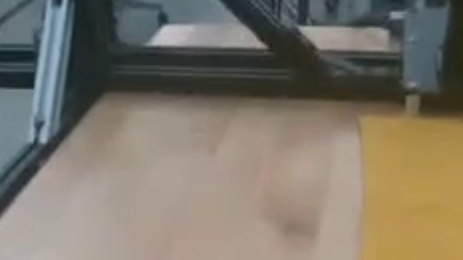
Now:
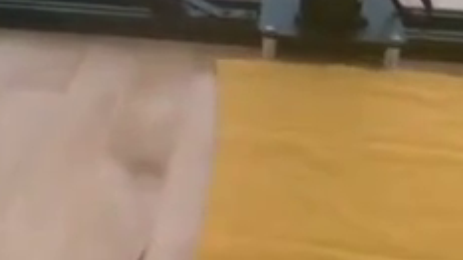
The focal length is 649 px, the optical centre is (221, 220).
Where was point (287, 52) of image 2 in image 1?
[431, 108]
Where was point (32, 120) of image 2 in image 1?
[186, 181]
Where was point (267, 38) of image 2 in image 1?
[410, 95]
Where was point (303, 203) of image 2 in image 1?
out of view
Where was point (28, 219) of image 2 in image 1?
out of view
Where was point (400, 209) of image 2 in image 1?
out of view
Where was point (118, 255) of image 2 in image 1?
out of view
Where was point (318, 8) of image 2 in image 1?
out of view
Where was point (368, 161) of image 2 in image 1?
out of view
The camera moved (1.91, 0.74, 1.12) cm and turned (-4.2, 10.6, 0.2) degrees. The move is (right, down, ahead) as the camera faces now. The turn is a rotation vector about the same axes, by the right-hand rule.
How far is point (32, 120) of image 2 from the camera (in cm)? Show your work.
Match in image 1: (186, 181)
Lens distortion: small
With the camera's turn undone = (186, 181) rotated by (4.2, -10.6, -0.2) degrees = (62, 131)
Disparity in x = 62 − 32 = 30 px
Pixels from centre = 62 − 221 = -159 px
Depth = (focal length × move right − pixels from centre × move ahead) ÷ disparity = (649 × 1.91 − (-159) × 1.12) ÷ 30 = (1239.59 − (-178.08)) ÷ 30 = 1417.67 ÷ 30 = 47.3 cm
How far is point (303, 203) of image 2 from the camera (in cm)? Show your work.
Match in image 1: out of view, so can't triangulate
Depth by eye ≈ 40.4 cm
